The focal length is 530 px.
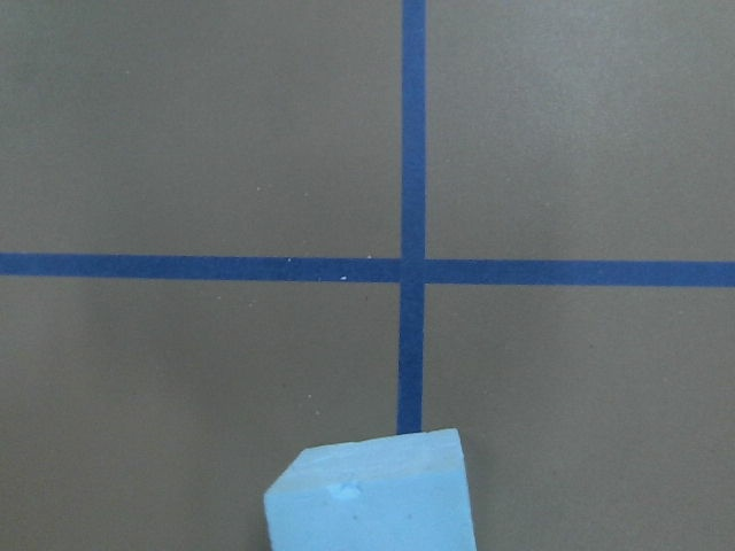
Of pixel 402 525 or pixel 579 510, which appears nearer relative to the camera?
pixel 402 525

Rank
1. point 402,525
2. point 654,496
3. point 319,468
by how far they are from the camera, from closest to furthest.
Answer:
point 402,525
point 319,468
point 654,496

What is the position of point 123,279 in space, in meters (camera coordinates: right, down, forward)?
(-0.111, 0.003, 0.240)

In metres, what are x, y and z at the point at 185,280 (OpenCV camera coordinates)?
(-0.082, 0.003, 0.237)

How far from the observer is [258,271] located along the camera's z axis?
0.768 ft

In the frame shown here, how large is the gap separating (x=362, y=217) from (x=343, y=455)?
0.323 feet

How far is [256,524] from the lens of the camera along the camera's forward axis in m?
0.228

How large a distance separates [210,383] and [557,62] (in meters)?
0.205

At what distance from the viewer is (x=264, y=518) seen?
0.228 m

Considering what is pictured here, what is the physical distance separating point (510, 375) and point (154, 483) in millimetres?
162

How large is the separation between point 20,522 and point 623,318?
0.918ft

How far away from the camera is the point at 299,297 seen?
9.12 inches

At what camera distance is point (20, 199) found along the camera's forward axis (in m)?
0.248

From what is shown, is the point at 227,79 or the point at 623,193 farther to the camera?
the point at 227,79

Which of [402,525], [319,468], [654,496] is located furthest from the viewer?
[654,496]

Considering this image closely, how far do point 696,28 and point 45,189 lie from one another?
297 mm

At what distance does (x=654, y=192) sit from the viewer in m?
0.219

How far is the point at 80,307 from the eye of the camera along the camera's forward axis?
0.242 m

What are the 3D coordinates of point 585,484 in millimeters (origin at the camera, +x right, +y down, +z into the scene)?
(88, 86, 215)

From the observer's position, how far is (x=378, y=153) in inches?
9.14

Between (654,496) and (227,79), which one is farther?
(227,79)

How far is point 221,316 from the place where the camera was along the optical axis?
235 mm

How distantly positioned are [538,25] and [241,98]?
0.439 feet
